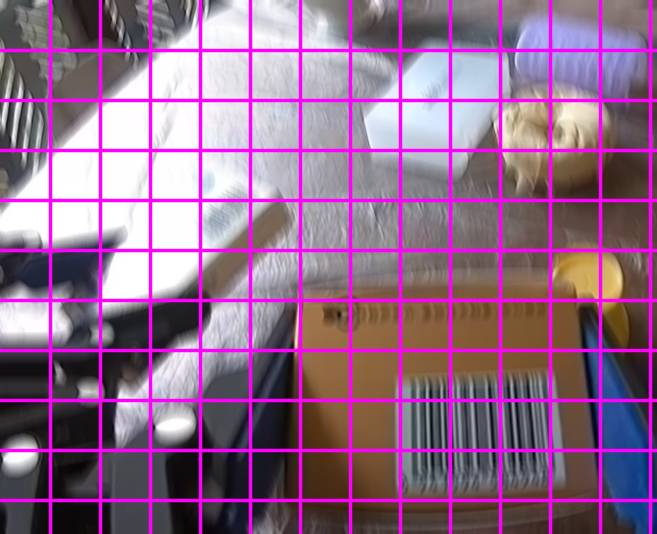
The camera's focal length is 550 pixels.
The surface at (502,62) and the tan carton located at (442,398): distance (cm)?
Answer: 23.9cm
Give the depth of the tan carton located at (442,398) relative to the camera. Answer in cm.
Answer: 9.5cm
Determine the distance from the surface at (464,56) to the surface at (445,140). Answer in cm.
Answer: 7.0cm
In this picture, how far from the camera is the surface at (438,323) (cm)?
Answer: 10.3cm
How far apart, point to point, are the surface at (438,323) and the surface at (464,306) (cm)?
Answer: 0.6cm
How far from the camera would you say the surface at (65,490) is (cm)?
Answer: 7.5cm
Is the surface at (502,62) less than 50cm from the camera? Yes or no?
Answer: yes
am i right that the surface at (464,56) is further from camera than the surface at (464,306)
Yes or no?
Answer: yes
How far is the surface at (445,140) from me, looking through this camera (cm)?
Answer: 25.6cm
